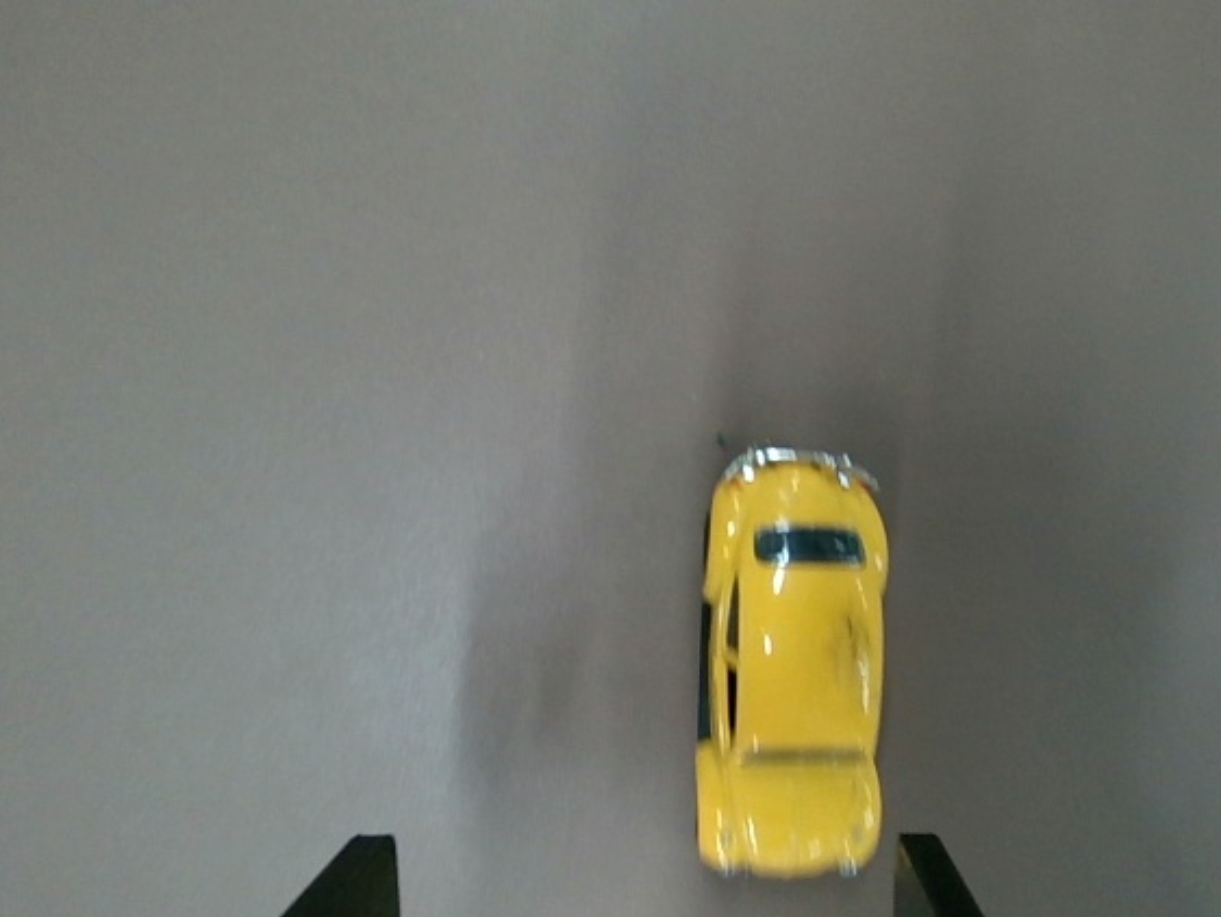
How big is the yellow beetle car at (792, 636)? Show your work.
True size ≈ 10.4 cm
Edges: (786, 877), (797, 451)
Apparent size = √((797 - 786)² + (877 - 451)²) = 426 px
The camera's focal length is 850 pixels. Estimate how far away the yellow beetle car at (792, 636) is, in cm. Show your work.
Depth = focal length × true size / apparent size = 850 × 10.4 / 426 = 20.8 cm
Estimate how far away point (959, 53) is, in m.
0.233
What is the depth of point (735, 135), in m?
0.228
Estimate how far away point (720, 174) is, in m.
0.228
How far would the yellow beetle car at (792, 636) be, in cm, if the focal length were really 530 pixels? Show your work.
Depth = focal length × true size / apparent size = 530 × 10.4 / 426 = 12.9 cm
